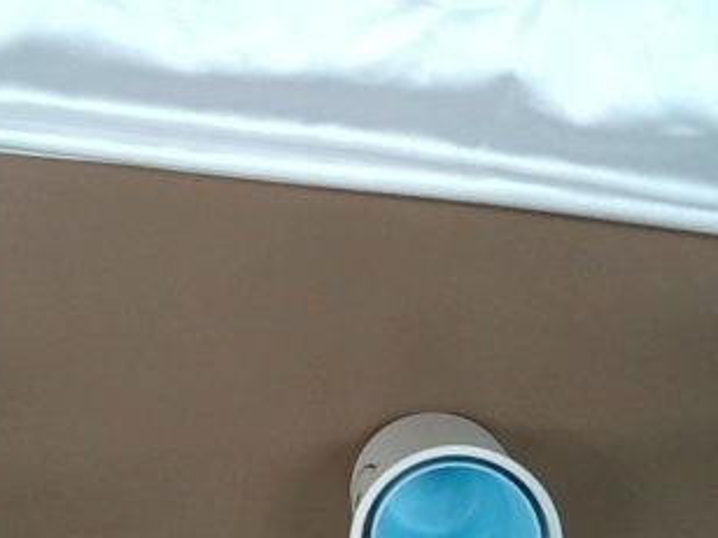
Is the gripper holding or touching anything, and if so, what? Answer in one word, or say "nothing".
nothing
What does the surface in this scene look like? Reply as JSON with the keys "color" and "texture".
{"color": "brown", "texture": "smooth"}
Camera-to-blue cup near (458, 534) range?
Depth: 18.5 inches.
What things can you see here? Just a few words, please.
white shiny cloth, cup with blue inside
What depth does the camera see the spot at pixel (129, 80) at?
It's roughly 18.2 inches from the lens.
